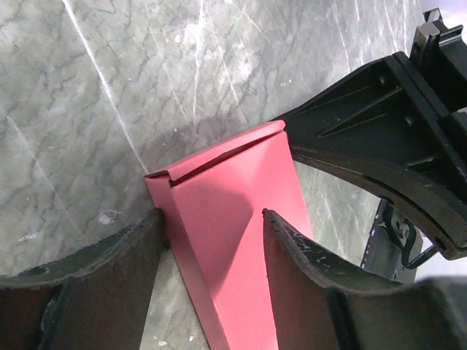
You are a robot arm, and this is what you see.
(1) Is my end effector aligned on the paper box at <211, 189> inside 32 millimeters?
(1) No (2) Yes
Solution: 2
